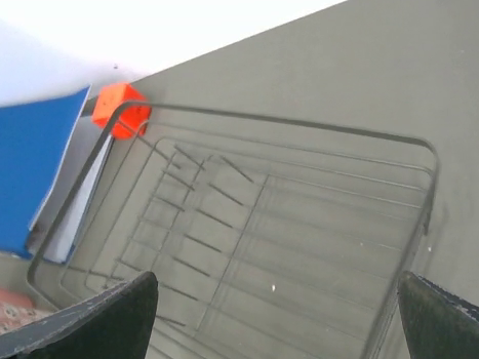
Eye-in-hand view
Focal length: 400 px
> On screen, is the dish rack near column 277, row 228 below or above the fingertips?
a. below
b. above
b
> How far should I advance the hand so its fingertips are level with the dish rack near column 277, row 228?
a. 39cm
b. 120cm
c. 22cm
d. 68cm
c
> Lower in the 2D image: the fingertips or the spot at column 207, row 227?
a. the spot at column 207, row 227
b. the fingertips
b
